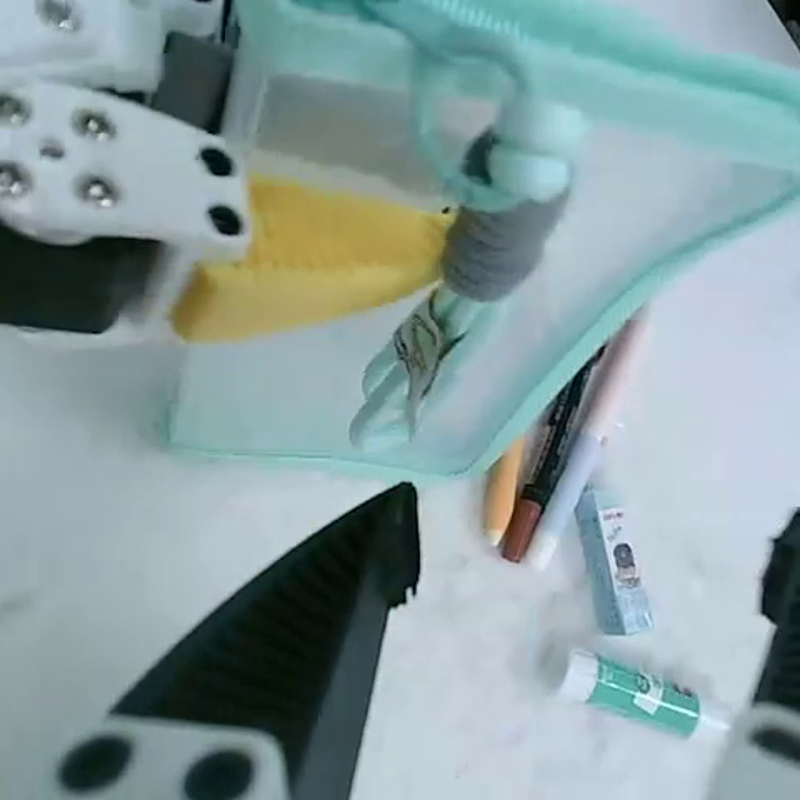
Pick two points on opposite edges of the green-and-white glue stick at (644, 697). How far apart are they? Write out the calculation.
True size ≈ 1.8 cm
Opposite edges: (637, 719), (653, 675)
Size in pixels = √((653 − 637)² + (719 − 675)²) = 47 px
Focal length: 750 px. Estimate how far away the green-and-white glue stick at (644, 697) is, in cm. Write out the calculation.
Distance from the camera = focal length × true size ÷ size in pixels = 750 × 1.8 ÷ 47 = 28.7 cm
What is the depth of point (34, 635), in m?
0.25
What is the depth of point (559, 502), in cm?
32.1
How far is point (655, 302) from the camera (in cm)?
37.3
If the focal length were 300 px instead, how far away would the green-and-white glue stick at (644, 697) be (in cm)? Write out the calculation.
Distance from the camera = focal length × true size ÷ size in pixels = 300 × 1.8 ÷ 47 = 11.5 cm
